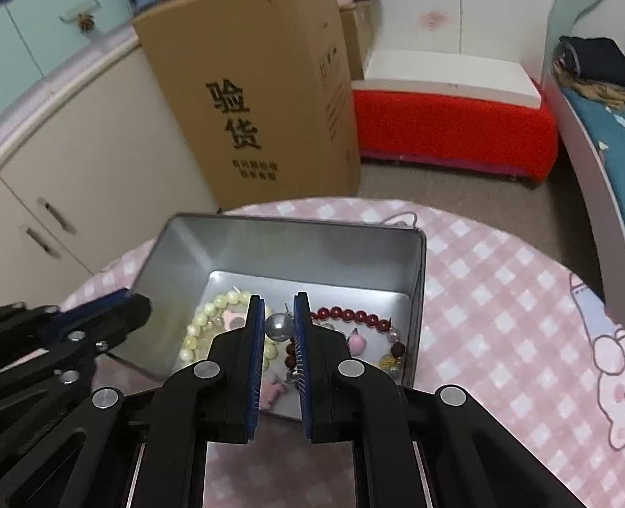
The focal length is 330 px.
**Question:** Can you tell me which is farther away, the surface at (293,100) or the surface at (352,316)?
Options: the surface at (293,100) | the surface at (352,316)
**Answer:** the surface at (293,100)

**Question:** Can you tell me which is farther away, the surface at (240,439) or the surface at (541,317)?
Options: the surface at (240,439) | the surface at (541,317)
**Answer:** the surface at (541,317)

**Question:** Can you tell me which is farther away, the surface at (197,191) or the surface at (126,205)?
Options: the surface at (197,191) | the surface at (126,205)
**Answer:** the surface at (197,191)

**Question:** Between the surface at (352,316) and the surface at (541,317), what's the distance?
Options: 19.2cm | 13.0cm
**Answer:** 13.0cm

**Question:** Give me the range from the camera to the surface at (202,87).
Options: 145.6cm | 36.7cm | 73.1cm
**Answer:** 73.1cm

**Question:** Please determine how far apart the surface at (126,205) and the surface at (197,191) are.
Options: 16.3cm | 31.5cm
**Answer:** 31.5cm

